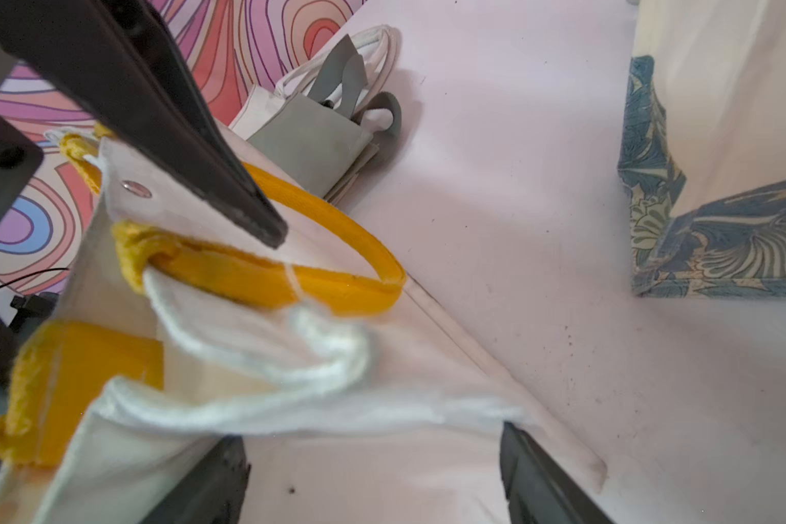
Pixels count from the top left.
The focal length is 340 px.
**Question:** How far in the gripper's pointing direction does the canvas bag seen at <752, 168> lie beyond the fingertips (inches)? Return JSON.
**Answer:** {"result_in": 3.2}

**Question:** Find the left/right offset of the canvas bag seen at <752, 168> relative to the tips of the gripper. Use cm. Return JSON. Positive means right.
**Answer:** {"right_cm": 15.5}

